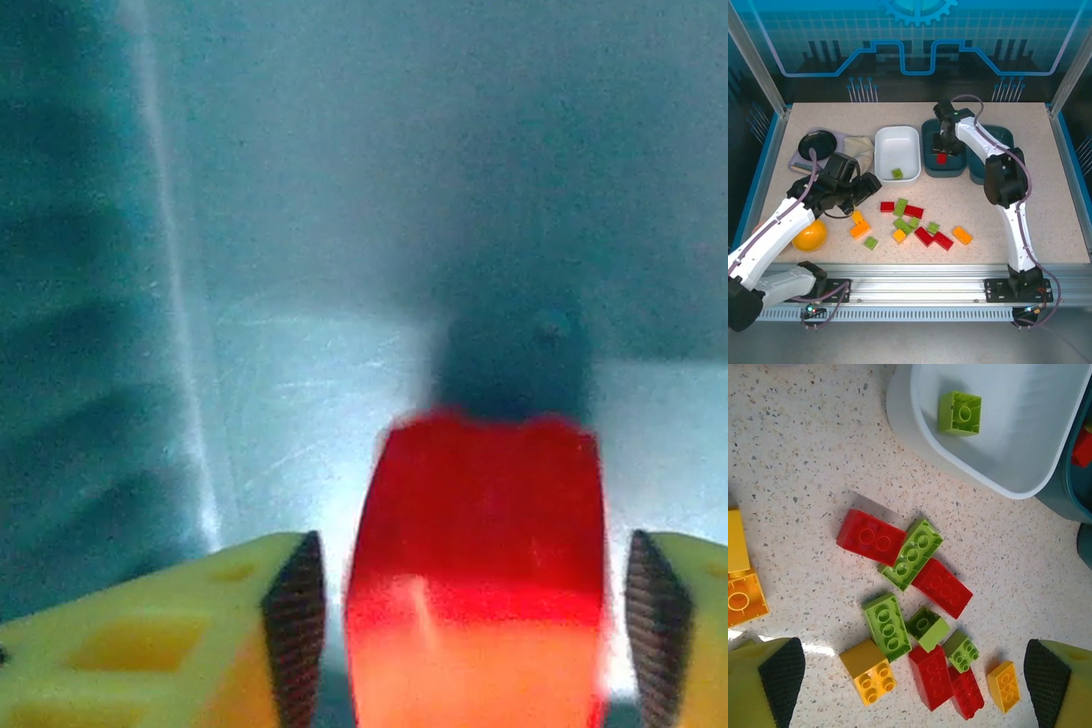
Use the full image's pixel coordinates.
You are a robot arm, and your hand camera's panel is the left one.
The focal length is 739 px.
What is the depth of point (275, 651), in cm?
7.8
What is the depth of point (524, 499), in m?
0.090
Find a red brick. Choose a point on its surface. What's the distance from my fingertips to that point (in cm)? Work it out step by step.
Where the fingertips would meet: at (474, 568), depth ≈ 9.3 cm
Red brick: at (475, 533), depth ≈ 8.7 cm
Forward = object depth - fingertip depth = 8.7 - 9.3 = -0.6 cm
Right of the fingertips ≈ 0.0 cm
Down from the fingertips ≈ -0.6 cm
Total distance = √(forward² + right² + down²) = √((-0.6)² + 0.0² + (-0.6)²) = 0.8 cm
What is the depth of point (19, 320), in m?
0.108
